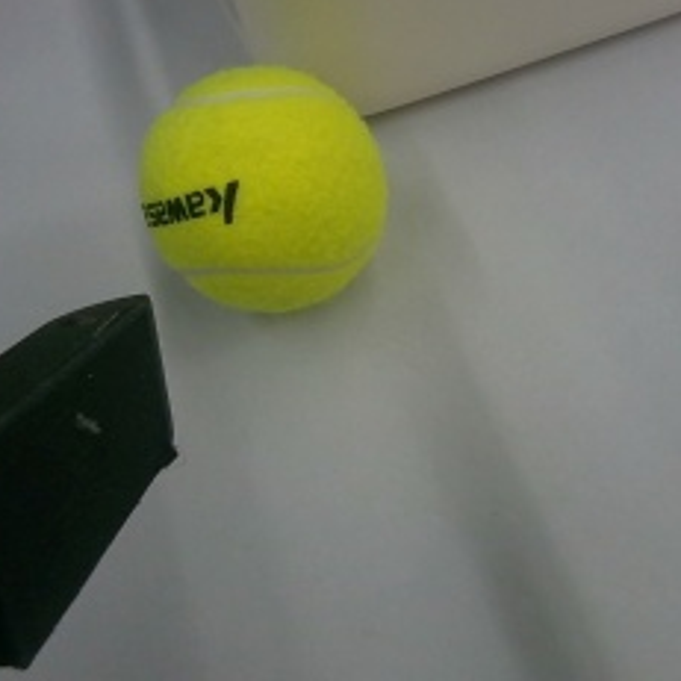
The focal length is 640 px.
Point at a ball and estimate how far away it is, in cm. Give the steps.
Pixel: (263, 187)
Endpoints: (176, 100), (353, 278)
Span in the image = √((353 - 176)² + (278 - 100)²) = 251 px
Real span ≈ 6.3 cm
Distance from the camera = focal length · real span / span in the image = 640 · 6.3 / 251 = 16.1 cm
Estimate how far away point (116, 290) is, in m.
0.206
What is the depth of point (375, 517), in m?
0.175
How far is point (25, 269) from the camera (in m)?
0.208
